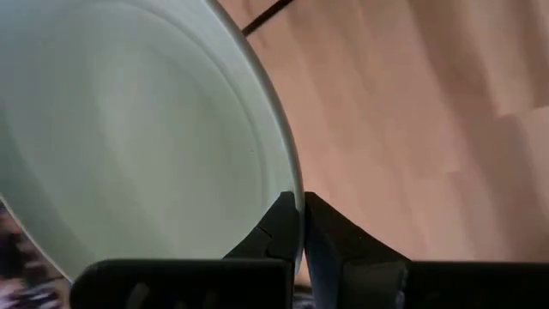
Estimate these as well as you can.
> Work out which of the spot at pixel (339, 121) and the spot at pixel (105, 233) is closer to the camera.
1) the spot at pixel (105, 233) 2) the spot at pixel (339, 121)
1)
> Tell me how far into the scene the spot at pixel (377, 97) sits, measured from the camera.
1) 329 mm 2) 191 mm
1)
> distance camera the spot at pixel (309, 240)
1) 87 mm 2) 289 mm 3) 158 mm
1)
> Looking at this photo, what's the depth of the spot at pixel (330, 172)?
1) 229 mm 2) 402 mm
2)
